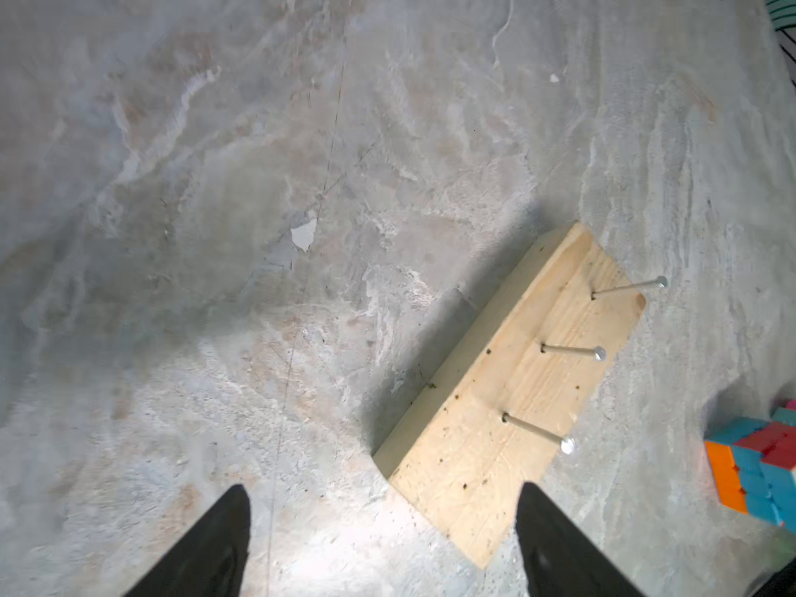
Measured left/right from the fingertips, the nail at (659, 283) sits 182 millimeters to the right.
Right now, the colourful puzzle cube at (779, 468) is 329 millimeters from the gripper tips.
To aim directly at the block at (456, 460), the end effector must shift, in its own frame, down.
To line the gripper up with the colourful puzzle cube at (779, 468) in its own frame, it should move 289 millimeters to the right and 120 millimeters down.
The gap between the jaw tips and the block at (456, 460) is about 109 millimeters.
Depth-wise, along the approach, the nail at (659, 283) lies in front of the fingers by 139 millimeters.
